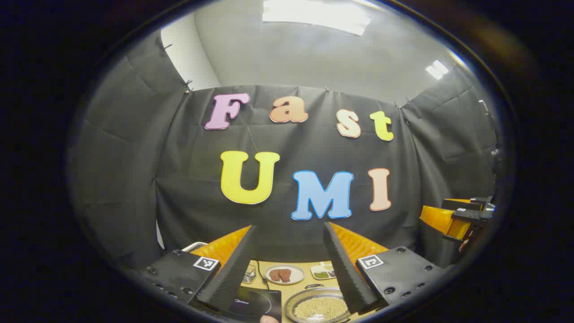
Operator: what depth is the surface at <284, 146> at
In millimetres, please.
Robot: about 921 mm
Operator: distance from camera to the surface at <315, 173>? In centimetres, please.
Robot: about 87.7 cm
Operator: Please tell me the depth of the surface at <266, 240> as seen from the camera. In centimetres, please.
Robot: about 74.1 cm
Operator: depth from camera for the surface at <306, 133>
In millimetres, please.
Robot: about 955 mm
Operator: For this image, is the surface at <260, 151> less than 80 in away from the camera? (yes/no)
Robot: yes
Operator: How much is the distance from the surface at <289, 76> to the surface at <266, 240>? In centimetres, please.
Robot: about 283.6 cm
